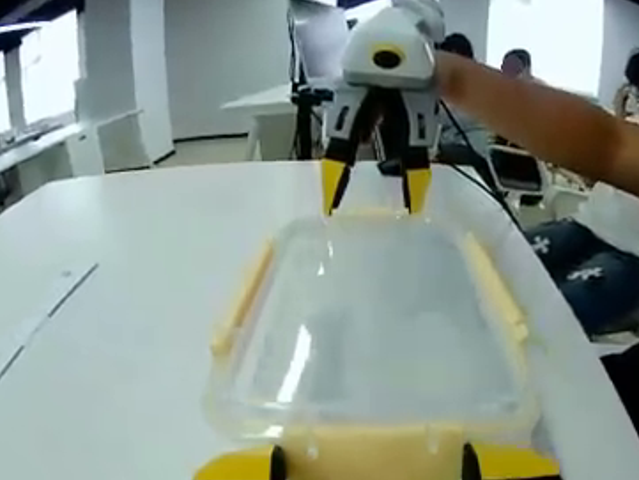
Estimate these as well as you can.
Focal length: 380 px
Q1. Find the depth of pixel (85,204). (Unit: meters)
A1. 0.68

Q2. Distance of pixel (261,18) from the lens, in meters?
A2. 4.00

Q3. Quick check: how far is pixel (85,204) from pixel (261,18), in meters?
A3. 4.26

